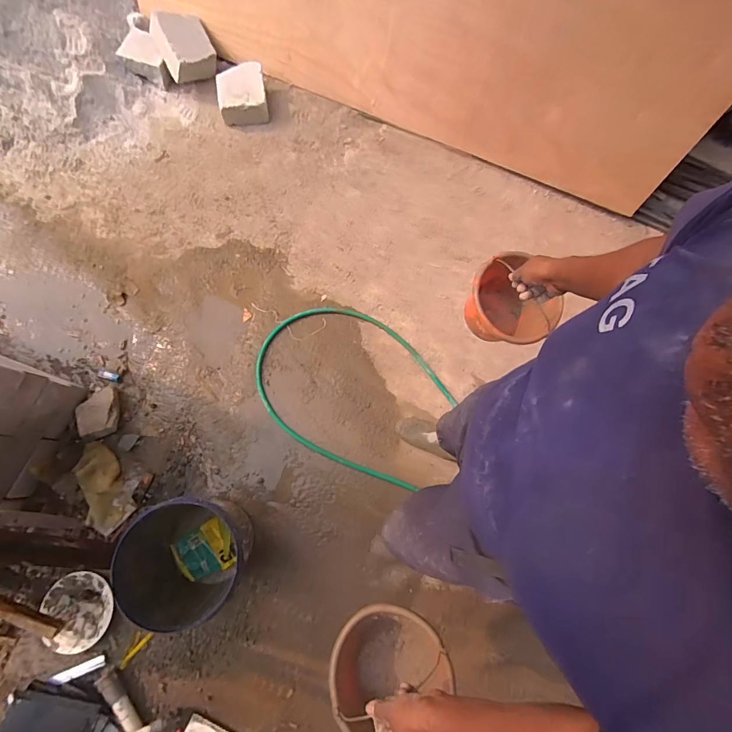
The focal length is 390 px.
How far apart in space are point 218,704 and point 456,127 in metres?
2.414

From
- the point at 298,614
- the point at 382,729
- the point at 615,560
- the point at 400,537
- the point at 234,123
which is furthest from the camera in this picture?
the point at 234,123

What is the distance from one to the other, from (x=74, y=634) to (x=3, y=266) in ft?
4.797

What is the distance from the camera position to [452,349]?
1.616 m

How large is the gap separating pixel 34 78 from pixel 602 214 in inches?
104.57

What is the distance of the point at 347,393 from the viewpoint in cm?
152.3

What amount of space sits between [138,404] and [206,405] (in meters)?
0.260

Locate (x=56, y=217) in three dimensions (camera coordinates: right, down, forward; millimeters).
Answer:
(-1336, -642, 1674)

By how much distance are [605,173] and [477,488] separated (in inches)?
73.15

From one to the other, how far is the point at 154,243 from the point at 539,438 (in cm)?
176.8

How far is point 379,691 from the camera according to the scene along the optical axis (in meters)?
0.889

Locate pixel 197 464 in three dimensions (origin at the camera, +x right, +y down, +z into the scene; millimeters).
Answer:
(-623, 365, 1435)

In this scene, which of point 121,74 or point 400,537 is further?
point 121,74

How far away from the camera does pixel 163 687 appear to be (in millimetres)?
1266

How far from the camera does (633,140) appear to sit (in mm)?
1578

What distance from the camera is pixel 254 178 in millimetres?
1759

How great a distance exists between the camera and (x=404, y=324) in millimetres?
1626

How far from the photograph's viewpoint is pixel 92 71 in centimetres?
176.9

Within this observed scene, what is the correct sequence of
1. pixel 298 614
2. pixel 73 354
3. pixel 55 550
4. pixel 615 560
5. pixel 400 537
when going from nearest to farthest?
1. pixel 615 560
2. pixel 400 537
3. pixel 55 550
4. pixel 298 614
5. pixel 73 354

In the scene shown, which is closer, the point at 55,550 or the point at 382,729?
the point at 382,729

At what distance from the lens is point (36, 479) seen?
1.367 m

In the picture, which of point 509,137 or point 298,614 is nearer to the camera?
point 298,614

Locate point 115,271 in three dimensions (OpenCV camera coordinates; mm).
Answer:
(-1056, -397, 1638)
